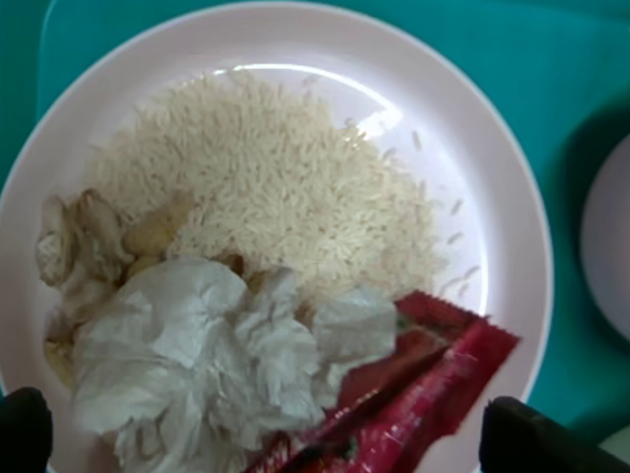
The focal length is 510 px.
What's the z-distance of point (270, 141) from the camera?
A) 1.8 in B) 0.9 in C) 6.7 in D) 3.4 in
C)
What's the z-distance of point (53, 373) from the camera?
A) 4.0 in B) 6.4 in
B)
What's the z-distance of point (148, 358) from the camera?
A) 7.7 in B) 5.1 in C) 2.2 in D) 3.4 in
B)
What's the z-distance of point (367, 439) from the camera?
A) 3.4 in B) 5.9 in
B)
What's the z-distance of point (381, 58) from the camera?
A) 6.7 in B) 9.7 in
A)
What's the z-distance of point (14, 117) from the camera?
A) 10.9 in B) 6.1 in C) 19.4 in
B)
